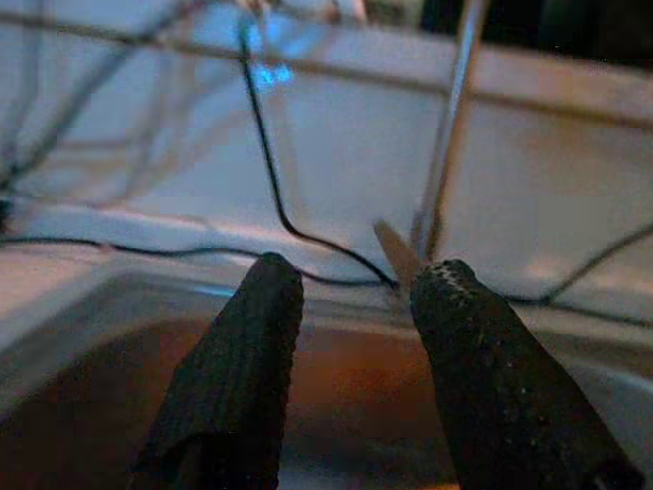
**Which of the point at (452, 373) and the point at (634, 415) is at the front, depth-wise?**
point at (452, 373)

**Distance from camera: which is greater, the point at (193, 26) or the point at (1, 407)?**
point at (193, 26)

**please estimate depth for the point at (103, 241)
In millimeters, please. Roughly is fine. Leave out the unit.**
418

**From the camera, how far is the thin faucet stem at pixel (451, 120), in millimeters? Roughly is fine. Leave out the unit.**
354

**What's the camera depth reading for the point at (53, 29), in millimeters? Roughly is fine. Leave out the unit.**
365

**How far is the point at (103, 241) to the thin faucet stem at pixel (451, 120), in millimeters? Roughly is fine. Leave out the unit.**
344

